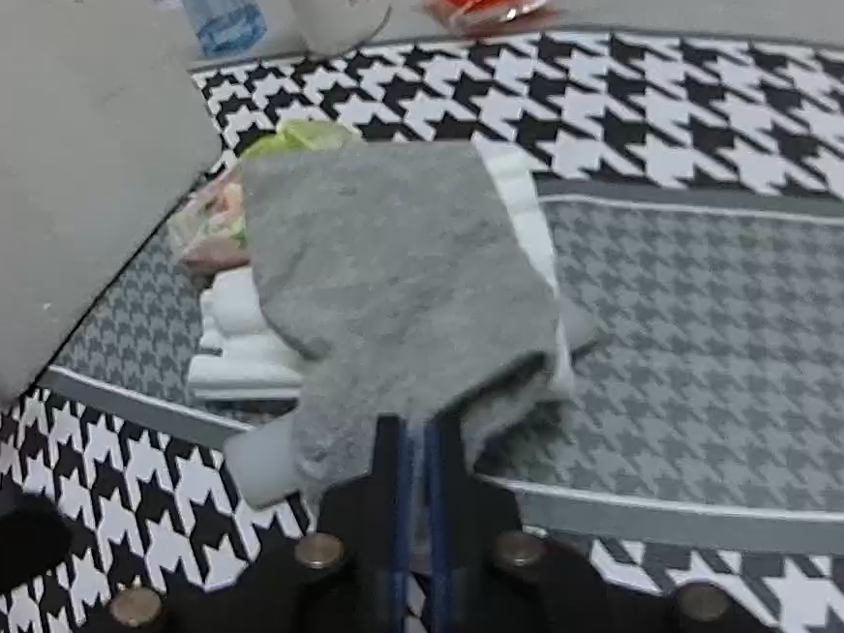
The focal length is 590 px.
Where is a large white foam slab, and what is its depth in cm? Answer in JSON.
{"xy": [7, 165], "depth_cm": 18.5}
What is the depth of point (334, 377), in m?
0.143
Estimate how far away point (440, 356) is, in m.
0.140
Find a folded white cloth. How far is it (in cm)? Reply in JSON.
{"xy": [239, 320], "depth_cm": 18.9}
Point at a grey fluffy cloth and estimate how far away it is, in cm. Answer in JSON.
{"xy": [384, 272], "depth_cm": 15.5}
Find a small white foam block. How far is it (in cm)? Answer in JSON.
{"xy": [268, 466], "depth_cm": 15.2}
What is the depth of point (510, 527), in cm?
8.8
